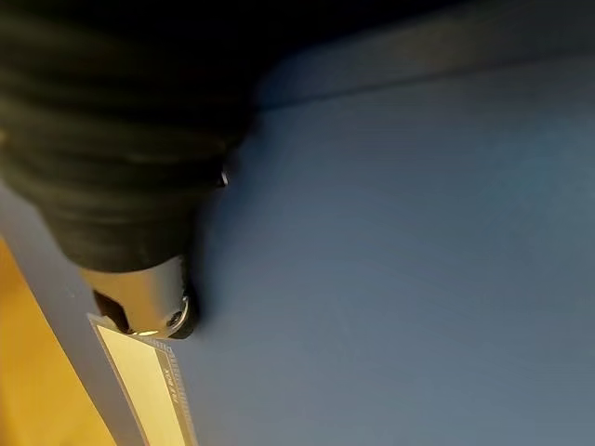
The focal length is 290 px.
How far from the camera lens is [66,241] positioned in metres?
0.094

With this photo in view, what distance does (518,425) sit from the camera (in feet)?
0.246

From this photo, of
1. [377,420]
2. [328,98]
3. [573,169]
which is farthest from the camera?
[377,420]

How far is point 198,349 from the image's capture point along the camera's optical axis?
0.127 metres

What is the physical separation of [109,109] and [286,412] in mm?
124

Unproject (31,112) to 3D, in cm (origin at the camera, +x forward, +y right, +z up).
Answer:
(7.0, -6.1, 3.0)

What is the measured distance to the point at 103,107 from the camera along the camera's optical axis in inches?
2.82

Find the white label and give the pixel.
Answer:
(140,382)

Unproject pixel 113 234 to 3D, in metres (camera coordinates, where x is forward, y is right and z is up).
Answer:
(0.086, -0.050, 0.000)

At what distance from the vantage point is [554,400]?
0.214ft

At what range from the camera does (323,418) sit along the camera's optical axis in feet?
0.366

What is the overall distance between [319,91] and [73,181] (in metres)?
0.070

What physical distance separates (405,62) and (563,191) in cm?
4.4

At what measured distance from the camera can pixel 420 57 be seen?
0.219ft

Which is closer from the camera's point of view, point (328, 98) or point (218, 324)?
point (328, 98)

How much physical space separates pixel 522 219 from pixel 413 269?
3.1cm

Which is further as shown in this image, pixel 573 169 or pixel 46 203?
pixel 46 203

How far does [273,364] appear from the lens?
0.127 meters
